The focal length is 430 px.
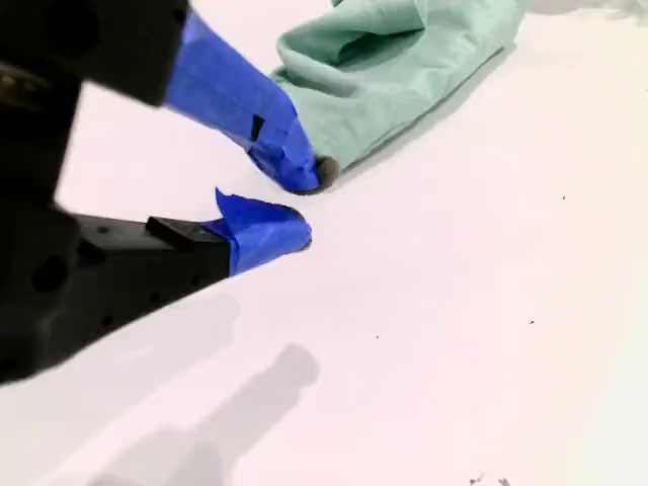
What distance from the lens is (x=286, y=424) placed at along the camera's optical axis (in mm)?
145

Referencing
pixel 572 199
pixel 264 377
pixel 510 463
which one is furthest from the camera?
pixel 572 199

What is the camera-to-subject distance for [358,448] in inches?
5.38

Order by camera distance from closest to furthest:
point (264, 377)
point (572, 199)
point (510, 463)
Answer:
1. point (510, 463)
2. point (264, 377)
3. point (572, 199)

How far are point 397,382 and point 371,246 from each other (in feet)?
0.237

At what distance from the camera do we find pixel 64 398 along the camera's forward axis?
165mm

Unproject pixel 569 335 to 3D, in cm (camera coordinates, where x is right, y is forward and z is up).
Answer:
(7.8, 15.6, -3.9)

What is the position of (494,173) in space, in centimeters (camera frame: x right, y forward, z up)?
(7.8, 23.2, 3.5)

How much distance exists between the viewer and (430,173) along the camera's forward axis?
0.239 metres

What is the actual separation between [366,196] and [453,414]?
0.127 metres

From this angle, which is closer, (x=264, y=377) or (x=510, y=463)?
(x=510, y=463)

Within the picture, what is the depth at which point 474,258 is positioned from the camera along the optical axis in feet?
0.624

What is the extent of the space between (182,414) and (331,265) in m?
0.085

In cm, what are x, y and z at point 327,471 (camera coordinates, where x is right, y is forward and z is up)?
(-0.6, 13.3, -7.8)

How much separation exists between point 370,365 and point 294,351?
30mm

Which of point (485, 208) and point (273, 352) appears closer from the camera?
point (273, 352)

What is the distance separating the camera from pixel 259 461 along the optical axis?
13.8cm

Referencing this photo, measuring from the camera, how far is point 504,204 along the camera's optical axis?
0.213 m

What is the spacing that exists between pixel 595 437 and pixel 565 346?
0.032 metres

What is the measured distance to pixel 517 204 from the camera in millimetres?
212

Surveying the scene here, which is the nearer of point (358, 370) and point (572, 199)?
point (358, 370)

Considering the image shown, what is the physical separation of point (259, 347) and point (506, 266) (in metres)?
0.108

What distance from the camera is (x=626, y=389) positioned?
140mm
